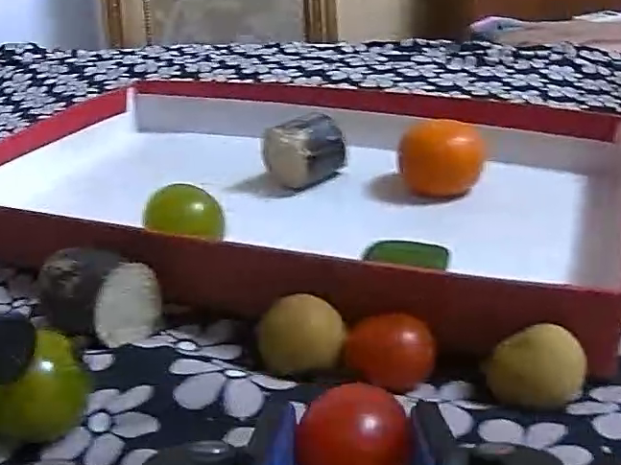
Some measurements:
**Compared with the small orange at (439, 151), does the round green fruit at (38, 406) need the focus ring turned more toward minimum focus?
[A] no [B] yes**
B

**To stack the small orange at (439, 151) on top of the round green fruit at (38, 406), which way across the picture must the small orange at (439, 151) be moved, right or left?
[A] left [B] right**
A

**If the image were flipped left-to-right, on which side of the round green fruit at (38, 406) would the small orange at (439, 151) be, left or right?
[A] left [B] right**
A

